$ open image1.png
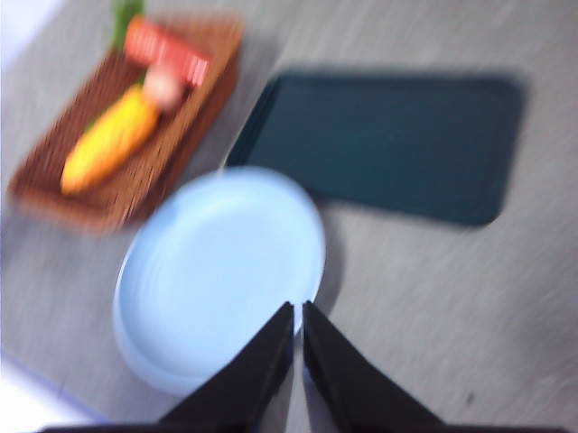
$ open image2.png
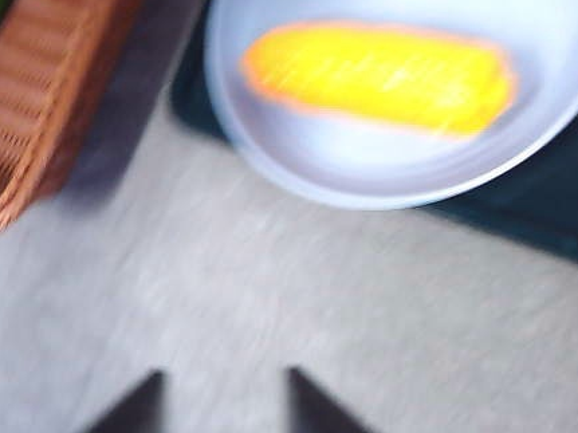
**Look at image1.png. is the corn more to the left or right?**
Left

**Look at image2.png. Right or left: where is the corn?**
Right

